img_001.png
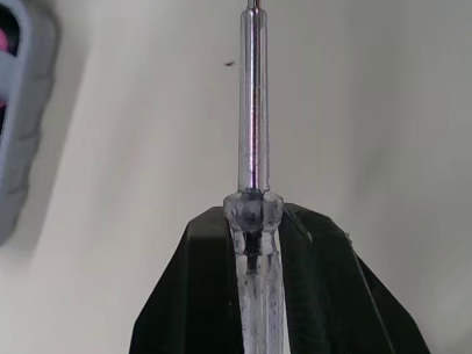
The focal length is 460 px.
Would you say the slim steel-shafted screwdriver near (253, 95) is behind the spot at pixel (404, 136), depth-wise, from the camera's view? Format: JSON {"result": false}
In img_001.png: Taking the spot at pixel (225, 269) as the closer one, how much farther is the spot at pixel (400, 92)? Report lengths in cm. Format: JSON {"result_cm": 7.4}
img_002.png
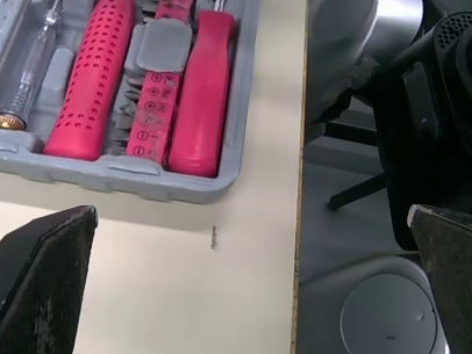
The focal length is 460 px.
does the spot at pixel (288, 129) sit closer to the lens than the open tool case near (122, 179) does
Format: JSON {"result": false}
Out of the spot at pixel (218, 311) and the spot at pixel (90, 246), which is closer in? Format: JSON {"result": "spot at pixel (90, 246)"}
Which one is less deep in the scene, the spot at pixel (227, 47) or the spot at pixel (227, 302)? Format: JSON {"result": "spot at pixel (227, 302)"}
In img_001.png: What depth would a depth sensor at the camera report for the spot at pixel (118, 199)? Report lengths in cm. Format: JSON {"result_cm": 18.3}
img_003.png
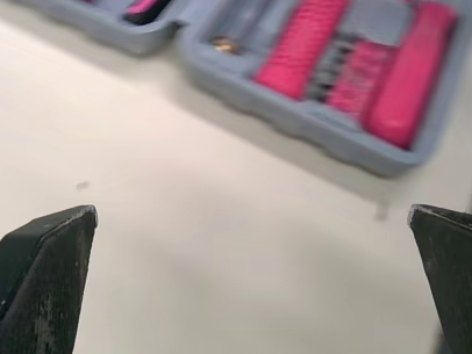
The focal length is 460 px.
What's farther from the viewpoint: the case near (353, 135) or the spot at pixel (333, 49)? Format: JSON {"result": "spot at pixel (333, 49)"}
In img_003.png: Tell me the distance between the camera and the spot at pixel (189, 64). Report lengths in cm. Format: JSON {"result_cm": 20.0}
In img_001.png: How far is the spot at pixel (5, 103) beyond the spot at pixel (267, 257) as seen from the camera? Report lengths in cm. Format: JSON {"result_cm": 8.1}
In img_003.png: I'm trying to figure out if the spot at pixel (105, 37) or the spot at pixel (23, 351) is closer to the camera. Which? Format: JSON {"result": "spot at pixel (23, 351)"}
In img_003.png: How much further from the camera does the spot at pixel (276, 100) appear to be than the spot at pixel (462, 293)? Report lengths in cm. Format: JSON {"result_cm": 11.3}
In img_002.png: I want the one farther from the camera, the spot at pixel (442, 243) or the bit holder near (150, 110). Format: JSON {"result": "bit holder near (150, 110)"}
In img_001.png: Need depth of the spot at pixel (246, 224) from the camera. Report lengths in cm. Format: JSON {"result_cm": 9.7}
